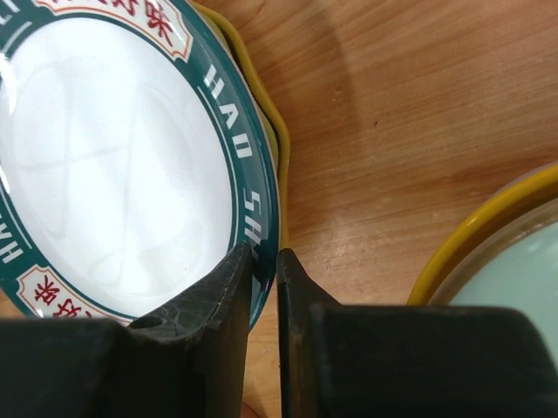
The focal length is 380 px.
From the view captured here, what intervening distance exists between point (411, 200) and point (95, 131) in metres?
0.155

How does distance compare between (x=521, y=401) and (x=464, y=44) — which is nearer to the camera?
(x=521, y=401)

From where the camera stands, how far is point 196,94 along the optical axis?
14.7cm

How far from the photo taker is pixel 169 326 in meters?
0.070

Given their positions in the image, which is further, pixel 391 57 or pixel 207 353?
pixel 391 57

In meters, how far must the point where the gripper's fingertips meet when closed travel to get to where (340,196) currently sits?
0.052

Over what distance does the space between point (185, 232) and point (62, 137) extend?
0.273 ft

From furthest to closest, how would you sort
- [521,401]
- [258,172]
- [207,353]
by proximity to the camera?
[258,172] > [207,353] > [521,401]

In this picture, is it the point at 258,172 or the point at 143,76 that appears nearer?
the point at 258,172

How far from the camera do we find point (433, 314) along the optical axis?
3.4 centimetres

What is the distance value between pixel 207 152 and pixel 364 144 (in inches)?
2.73

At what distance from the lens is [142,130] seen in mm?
172

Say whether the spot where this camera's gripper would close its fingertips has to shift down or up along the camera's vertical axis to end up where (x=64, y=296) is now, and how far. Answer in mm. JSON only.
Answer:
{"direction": "down", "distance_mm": 33}

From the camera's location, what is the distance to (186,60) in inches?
5.52

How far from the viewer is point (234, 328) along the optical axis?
99 millimetres

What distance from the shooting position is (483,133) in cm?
14.9

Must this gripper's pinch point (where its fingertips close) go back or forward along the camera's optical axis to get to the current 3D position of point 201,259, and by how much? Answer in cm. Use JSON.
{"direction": "forward", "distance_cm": 3.1}

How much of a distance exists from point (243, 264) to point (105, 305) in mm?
127

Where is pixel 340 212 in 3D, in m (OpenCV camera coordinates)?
(0.030, 0.002, 0.182)

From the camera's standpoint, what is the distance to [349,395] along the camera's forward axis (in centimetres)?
3.0

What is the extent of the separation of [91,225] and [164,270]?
0.166ft

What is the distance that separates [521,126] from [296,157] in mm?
94

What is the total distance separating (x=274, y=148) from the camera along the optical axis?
15.2cm

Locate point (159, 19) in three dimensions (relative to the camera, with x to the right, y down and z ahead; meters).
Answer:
(-0.044, -0.070, 0.137)

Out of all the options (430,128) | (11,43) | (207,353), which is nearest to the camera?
(207,353)

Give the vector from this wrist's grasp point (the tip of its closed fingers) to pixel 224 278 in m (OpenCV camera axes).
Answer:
(-0.009, 0.002, -0.045)

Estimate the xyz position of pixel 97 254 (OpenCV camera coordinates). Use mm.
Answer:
(-102, 26, 208)
